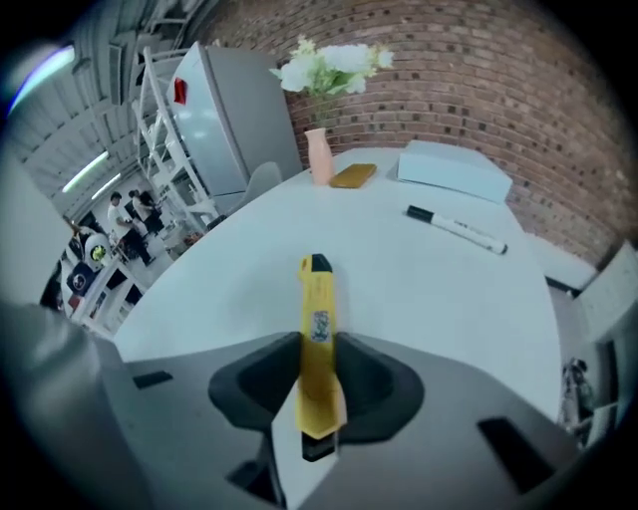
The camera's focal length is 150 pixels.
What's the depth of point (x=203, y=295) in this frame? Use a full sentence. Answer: From the lens, point (x=203, y=295) is about 182 mm away.
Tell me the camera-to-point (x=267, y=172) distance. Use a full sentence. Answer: Seen from the camera, point (x=267, y=172) lies at a depth of 620 mm.
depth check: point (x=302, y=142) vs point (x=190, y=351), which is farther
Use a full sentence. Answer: Of the two, point (x=302, y=142) and point (x=190, y=351), the farther is point (x=302, y=142).
